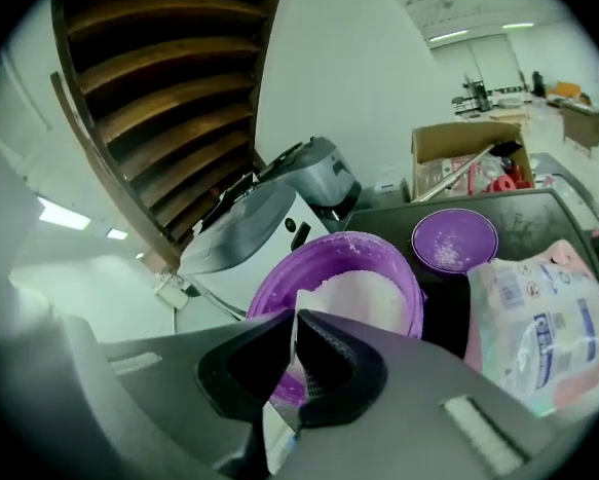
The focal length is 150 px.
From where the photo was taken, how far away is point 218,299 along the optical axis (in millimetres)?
542

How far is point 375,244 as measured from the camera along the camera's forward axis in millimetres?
139

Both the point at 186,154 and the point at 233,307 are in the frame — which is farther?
the point at 186,154

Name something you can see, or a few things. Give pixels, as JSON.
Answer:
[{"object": "white scoop", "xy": [276, 422]}]

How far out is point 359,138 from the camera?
101.6 cm

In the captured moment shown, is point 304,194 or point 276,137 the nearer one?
point 304,194

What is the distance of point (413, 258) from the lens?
26.2cm

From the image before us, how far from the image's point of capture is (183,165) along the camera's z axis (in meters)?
0.989

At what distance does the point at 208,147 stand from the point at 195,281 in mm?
1208

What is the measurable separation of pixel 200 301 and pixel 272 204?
339.0 centimetres

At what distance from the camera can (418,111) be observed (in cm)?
69.1

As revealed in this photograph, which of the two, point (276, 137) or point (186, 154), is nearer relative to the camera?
point (186, 154)

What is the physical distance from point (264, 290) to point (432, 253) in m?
0.295

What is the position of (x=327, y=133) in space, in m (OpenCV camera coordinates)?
(0.221, -0.850, 1.076)

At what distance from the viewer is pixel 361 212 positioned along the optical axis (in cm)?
47.2

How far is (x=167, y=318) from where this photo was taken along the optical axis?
261.6 cm

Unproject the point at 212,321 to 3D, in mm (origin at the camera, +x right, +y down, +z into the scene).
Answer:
(-1352, 1268, 2078)

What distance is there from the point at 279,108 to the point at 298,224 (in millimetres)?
1146
